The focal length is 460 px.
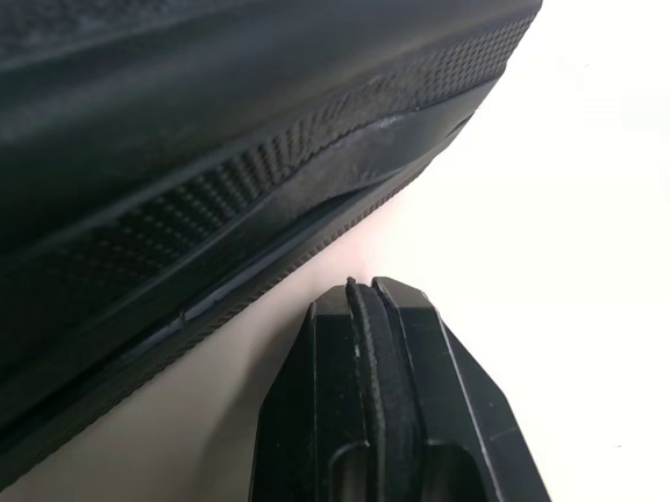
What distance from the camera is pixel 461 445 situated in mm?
55

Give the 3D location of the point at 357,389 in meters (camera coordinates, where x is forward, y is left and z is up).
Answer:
(0.061, -0.003, -0.019)

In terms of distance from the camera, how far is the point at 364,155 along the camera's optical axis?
72 millimetres

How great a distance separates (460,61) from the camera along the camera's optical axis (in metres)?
0.069

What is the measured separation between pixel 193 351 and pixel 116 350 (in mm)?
23

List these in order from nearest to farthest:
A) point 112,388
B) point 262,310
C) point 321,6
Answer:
point 321,6, point 112,388, point 262,310

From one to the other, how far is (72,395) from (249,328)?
36 millimetres

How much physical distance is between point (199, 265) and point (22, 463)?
0.045 meters

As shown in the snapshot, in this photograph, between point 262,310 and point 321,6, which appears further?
point 262,310

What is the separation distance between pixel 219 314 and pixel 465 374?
0.134 ft

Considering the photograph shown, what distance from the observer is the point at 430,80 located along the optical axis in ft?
0.225

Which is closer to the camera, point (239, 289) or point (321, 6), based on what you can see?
point (321, 6)

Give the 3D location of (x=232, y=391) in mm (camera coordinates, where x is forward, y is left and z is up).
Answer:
(90, 21, -28)

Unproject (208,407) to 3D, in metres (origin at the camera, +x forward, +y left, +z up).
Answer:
(0.088, 0.025, -0.031)

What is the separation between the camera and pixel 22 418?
0.064 meters

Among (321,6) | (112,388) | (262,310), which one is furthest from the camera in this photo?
(262,310)

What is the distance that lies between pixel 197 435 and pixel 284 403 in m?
0.034

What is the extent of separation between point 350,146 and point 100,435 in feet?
0.222

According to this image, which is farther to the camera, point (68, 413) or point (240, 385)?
point (240, 385)

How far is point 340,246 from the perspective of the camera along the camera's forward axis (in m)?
0.106

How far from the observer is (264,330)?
9.6cm

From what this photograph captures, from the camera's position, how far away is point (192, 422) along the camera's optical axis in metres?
0.086

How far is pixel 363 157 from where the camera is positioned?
73 millimetres
